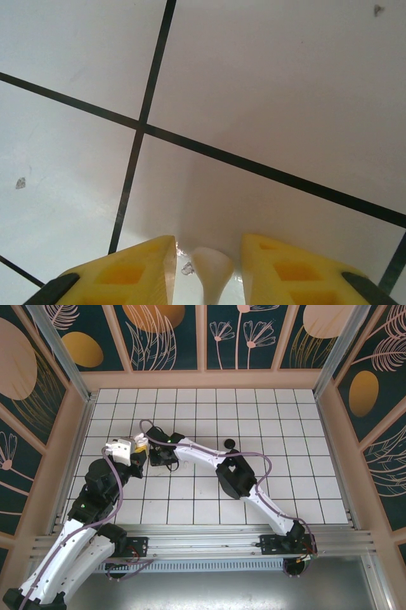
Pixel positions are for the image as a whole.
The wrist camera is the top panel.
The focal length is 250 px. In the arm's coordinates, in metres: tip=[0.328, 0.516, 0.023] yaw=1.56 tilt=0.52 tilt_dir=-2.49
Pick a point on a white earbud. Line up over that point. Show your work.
White earbud: at (210, 270)
Spot straight below the gripper: (212, 242)
Offset right in the picture ≈ -0.001 m
Offset up in the picture ≈ -0.011 m
Picture right, in the arm's axes = (cos(yaw), sin(yaw)) = (cos(1.56), sin(1.56)) = (0.011, 1.000)
Picture up, in the arm's axes = (-sin(yaw), cos(yaw)) = (-1.000, 0.011)
Move = offset right · picture right + offset up · picture up = -0.001 · (0.011, 1.000) + (-0.011) · (-1.000, 0.011) = (0.011, -0.001) m
Goal = tip + move = (0.328, 0.516) + (0.011, -0.001) = (0.339, 0.515) m
Distance to move = √(0.011² + (-0.001)²) = 0.011 m
Lined up before the move (within 0.02 m)? 0.011 < 0.02, so yes
